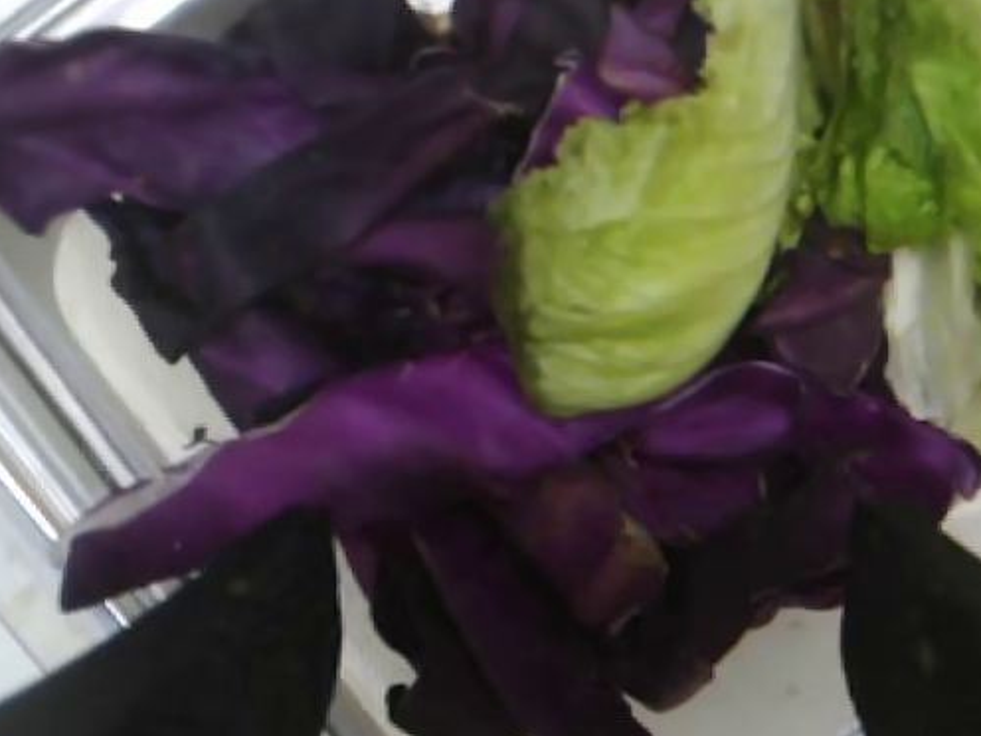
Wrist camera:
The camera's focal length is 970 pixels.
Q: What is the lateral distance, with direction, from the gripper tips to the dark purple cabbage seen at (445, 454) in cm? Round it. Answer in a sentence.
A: I'd say 2 cm left.
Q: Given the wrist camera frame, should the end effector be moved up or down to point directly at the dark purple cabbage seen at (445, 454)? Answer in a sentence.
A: Shift up.
